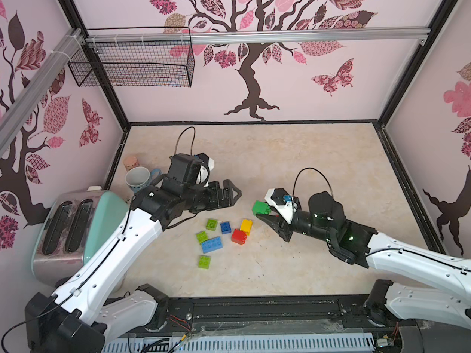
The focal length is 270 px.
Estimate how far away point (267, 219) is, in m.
0.683
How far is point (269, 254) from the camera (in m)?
0.867
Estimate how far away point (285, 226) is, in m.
0.652
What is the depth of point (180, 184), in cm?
56.7
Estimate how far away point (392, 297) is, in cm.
63.3
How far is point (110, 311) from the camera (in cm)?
51.3
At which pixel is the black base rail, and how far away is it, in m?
(187, 315), 0.748 m
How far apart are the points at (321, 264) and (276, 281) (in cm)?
15.2
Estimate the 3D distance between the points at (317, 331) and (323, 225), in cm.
35.5
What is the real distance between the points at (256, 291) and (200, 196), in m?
0.375
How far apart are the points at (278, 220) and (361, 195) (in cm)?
49.9
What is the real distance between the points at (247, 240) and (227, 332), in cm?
25.7
